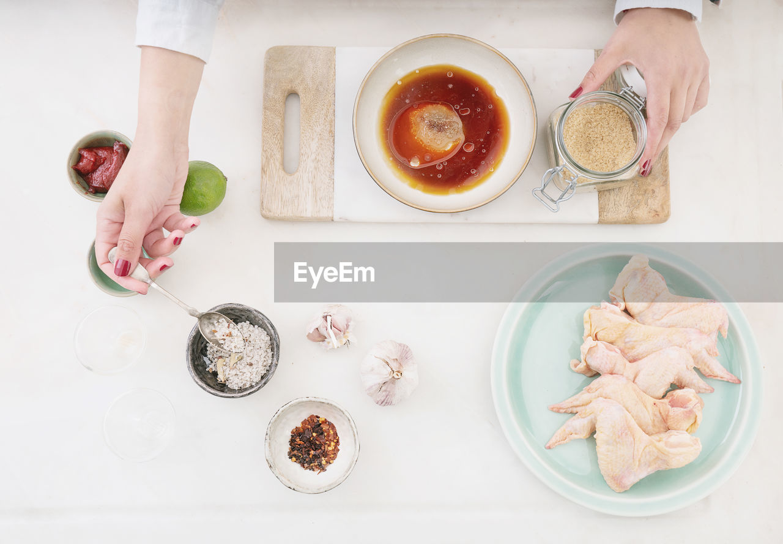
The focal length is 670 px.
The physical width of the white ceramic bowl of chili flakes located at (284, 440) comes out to 99 mm.
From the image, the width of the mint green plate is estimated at 291 mm.
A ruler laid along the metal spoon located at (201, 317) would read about 165 mm.
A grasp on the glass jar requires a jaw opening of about 103 mm.
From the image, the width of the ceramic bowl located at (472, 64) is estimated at 187 mm.
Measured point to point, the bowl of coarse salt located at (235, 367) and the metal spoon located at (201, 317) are 61 mm apart.
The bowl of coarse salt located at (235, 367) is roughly 98 mm across.
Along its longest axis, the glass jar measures 144 mm.
